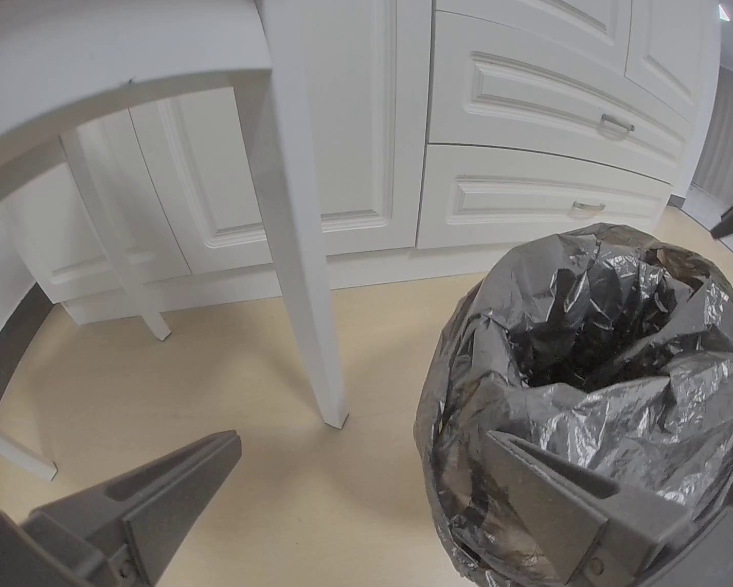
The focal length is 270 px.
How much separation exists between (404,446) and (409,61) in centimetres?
48.5

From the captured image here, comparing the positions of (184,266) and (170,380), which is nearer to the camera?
(170,380)

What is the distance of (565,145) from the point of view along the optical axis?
0.37 m

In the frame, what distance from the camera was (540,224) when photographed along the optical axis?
19.00 inches

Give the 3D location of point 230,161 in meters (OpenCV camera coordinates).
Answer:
(-0.185, -0.182, 0.320)

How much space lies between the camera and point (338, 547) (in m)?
0.21

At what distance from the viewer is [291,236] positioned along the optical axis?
140mm

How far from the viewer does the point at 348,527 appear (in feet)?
0.74

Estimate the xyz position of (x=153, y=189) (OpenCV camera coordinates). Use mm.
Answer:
(-312, -157, 312)

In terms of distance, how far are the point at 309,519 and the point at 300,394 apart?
164mm

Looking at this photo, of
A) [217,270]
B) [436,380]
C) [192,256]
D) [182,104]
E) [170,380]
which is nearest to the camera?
[436,380]

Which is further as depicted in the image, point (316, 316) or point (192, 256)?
point (192, 256)

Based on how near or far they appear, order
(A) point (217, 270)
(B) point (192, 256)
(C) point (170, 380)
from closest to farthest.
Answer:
(C) point (170, 380)
(B) point (192, 256)
(A) point (217, 270)

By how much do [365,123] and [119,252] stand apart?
406 millimetres

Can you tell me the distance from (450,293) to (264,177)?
44.8 centimetres

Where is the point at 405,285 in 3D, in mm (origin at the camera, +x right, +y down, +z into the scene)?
(76, -17, 525)

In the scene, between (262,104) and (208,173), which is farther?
(208,173)

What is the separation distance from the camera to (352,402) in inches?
13.44

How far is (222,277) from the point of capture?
0.45 meters

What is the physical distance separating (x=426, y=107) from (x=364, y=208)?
6.82 inches

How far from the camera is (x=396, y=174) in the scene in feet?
1.25

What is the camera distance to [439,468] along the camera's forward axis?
106mm
